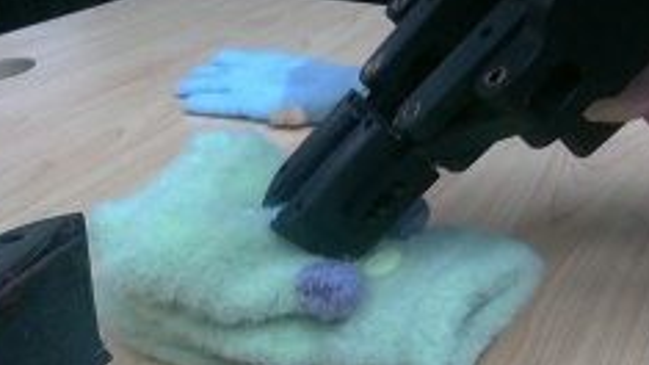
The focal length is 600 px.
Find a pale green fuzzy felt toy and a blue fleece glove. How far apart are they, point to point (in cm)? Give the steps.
Pale green fuzzy felt toy: pixel (211, 286), depth ≈ 14.5 cm
Blue fleece glove: pixel (272, 87), depth ≈ 33.1 cm
Gap in the image plane ≈ 9.0 cm
Depth gap = 33.1 − 14.5 = 18.6 cm
Total distance = √(gap in the image plane² + depth gap²) = √(9.0² + 18.6²) = 20.7 cm
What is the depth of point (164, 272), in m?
0.146
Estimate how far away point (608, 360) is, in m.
0.168
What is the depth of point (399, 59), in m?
0.161
